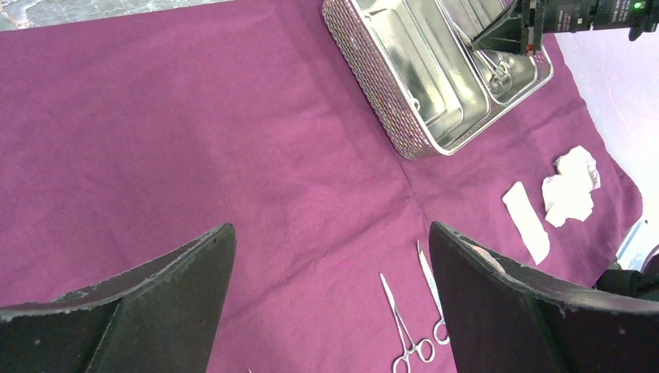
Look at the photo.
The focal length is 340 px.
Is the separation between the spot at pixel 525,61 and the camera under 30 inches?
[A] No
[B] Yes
[B]

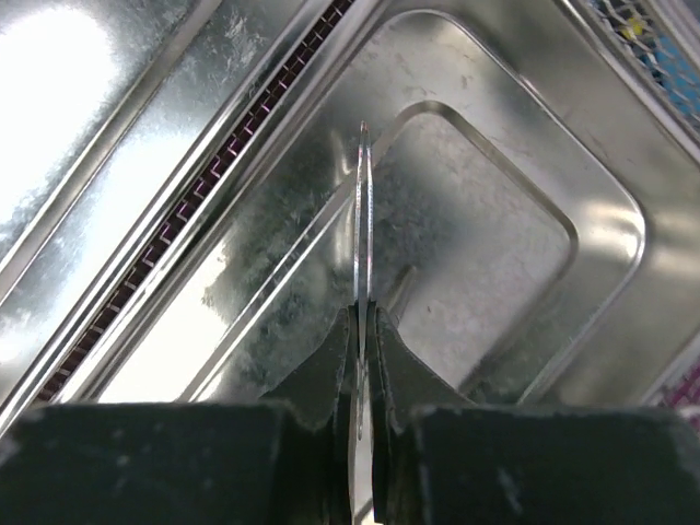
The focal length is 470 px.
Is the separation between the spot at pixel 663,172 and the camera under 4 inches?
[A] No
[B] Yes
[A]

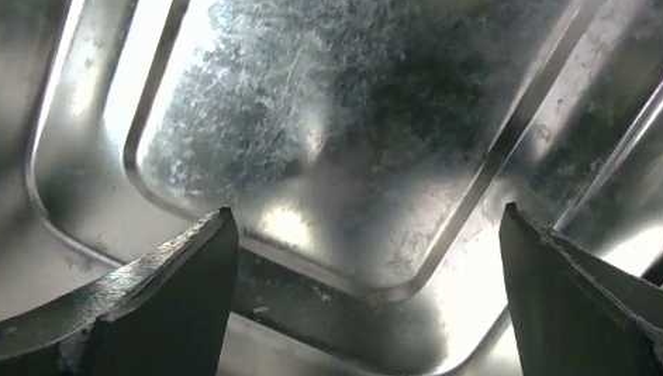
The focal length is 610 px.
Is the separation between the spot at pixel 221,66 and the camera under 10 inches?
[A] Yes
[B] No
[A]

